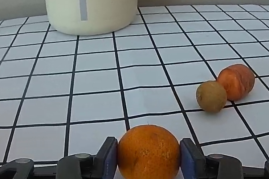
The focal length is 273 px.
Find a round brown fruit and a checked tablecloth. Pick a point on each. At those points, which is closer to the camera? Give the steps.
Round brown fruit: pixel (211, 96), depth ~ 20.9 cm
Checked tablecloth: pixel (77, 83), depth ~ 25.5 cm
Comparison: 20.9 < 25.5
Answer: round brown fruit
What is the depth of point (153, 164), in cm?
13.1
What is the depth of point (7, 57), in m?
0.297
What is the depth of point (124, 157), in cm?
13.7
